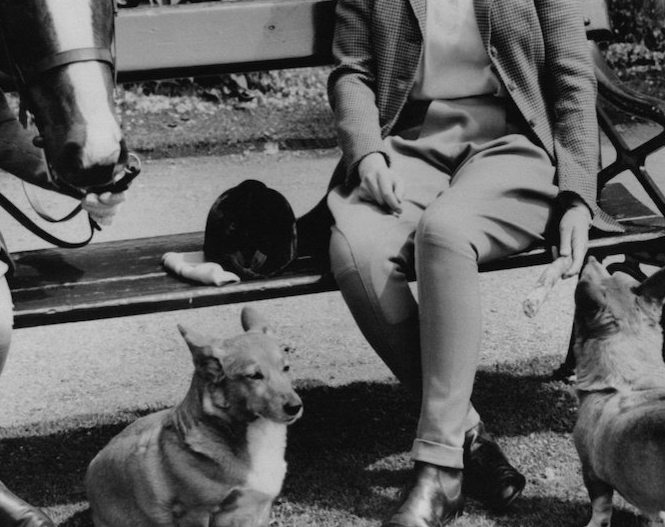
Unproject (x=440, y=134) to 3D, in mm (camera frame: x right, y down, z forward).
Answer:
(286, -341, 4033)

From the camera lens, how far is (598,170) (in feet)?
13.9

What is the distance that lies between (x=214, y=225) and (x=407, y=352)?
0.61 meters

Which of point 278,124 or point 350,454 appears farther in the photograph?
point 278,124

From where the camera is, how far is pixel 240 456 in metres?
3.40

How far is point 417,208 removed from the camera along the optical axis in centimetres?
392

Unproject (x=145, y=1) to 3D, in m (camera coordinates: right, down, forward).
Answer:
(-1.10, -1.54, 8.84)

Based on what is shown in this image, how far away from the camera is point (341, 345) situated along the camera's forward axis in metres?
5.19

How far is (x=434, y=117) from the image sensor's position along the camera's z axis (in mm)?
4049

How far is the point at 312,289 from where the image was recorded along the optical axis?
3.92 m

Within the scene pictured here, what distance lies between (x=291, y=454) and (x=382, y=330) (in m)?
0.59

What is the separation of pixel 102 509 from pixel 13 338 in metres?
1.82

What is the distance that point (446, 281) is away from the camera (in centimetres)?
368

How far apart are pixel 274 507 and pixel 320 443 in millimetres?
456

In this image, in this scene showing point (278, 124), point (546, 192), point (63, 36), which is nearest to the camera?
point (63, 36)

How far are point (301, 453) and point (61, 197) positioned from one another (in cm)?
303

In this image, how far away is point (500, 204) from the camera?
386 centimetres

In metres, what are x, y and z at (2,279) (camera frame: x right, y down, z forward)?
(-0.79, 0.04, 3.60)

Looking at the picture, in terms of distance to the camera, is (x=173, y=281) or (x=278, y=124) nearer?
(x=173, y=281)

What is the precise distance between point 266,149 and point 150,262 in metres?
3.64

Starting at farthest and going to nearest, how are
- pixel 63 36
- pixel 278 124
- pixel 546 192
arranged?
1. pixel 278 124
2. pixel 546 192
3. pixel 63 36

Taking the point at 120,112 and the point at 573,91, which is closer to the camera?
the point at 573,91

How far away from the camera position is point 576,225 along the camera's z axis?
12.7 feet
